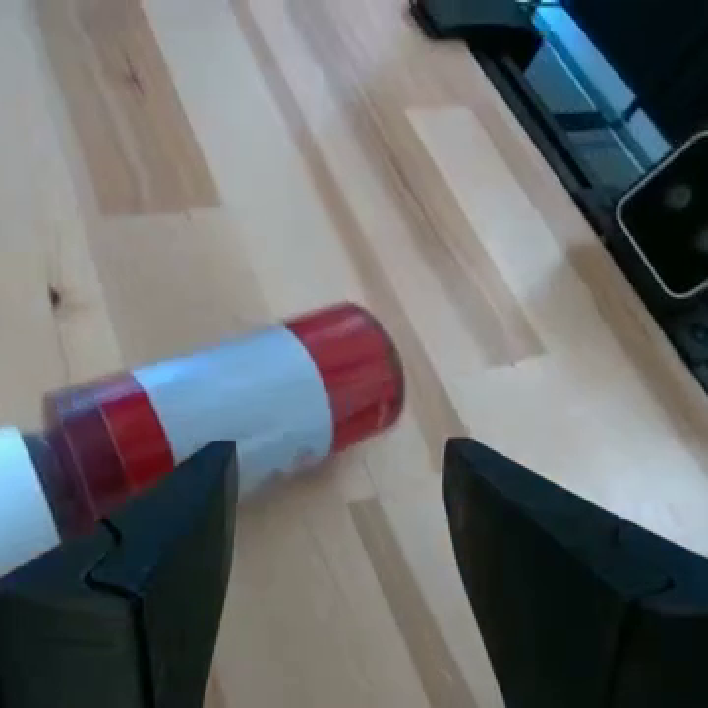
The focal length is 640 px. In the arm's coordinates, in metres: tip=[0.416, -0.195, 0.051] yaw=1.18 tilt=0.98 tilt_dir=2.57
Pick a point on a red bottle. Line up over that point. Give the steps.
Red bottle: pixel (246, 402)
Going straight down, the gripper lands at: (274, 561)
Offset right in the picture ≈ -0.015 m
Offset up in the picture ≈ 0.022 m
Picture right, in the arm's axes = (cos(yaw), sin(yaw)) = (cos(1.18), sin(1.18)) = (0.381, 0.925)
Picture up, in the arm's axes = (-sin(yaw), cos(yaw)) = (-0.925, 0.381)
Move = offset right × picture right + offset up × picture up = -0.015 × (0.381, 0.925) + 0.022 × (-0.925, 0.381) = (-0.026, -0.005) m
Target = tip + move = (0.416, -0.195) + (-0.026, -0.005) = (0.390, -0.200) m
Length of the move = √((-0.026)² + (-0.005)²) = 0.026 m
Already lined up (within 0.02 m)? 0.026 ≥ 0.02, so no
